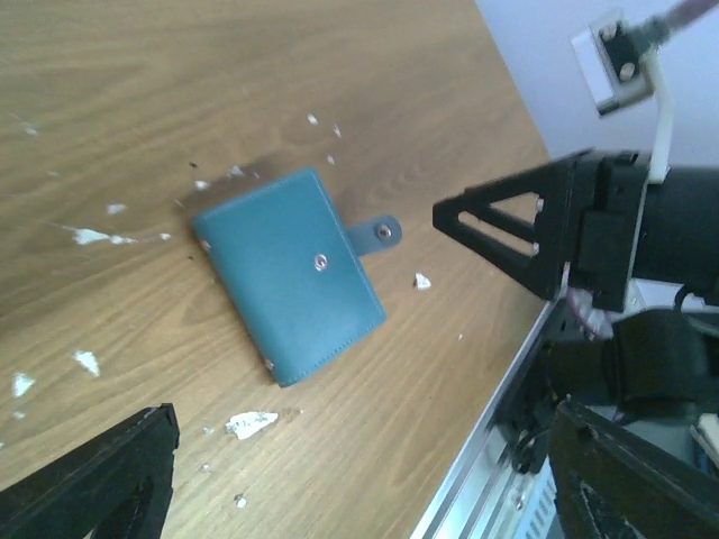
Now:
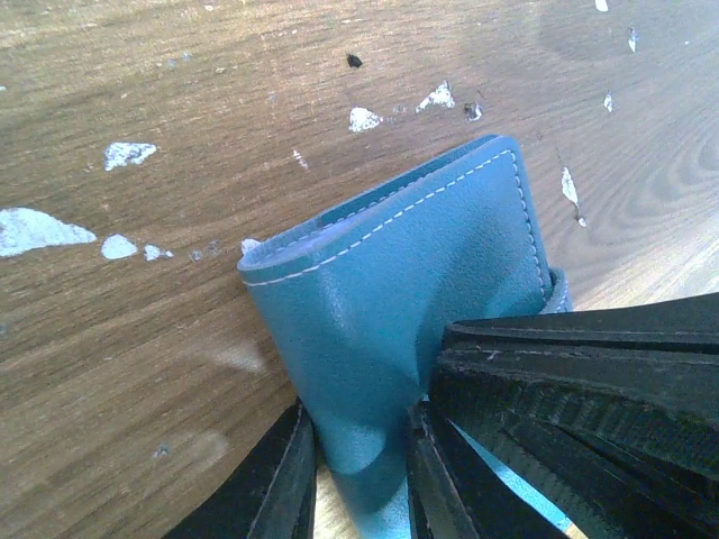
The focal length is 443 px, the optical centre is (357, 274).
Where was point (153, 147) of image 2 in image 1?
[123, 205]
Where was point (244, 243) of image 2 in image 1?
[162, 235]
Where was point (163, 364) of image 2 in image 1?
[139, 280]
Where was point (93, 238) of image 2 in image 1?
[108, 237]
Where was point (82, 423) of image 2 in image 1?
[114, 301]
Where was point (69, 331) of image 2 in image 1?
[104, 268]
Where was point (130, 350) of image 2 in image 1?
[127, 275]
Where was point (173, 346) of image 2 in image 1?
[142, 273]
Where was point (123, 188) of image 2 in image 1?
[115, 219]
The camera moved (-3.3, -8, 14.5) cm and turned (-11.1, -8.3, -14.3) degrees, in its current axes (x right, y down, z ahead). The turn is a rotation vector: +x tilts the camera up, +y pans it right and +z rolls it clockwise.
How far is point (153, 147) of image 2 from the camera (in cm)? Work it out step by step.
Same point in image 1: (123, 205)
Lens distortion: small
With the camera's turn undone = (123, 205) rotated by (11.1, 8.3, 14.3) degrees = (222, 72)
Disparity in y = 72 − 147 = -75 px
Pixels from centre = 72 − 274 = -202 px
Depth = (focal length × move down − pixels from centre × move ahead) ÷ disparity = (443 × (-8) − (-202) × 14.5) ÷ (-75) = (-3544 − (-2929)) ÷ (-75) = -615 ÷ (-75) = 8.2 cm
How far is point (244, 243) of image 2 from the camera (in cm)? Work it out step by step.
Same point in image 1: (162, 235)
Lens distortion: small
With the camera's turn undone = (162, 235) rotated by (11.1, 8.3, 14.3) degrees = (253, 111)
Disparity in y = 111 − 243 = -132 px
Pixels from centre = 111 − 274 = -163 px
Depth = (focal length × move down − pixels from centre × move ahead) ÷ disparity = (443 × (-8) − (-163) × 14.5) ÷ (-132) = (-3544 − (-2363.5)) ÷ (-132) = -1180.5 ÷ (-132) = 8.9 cm
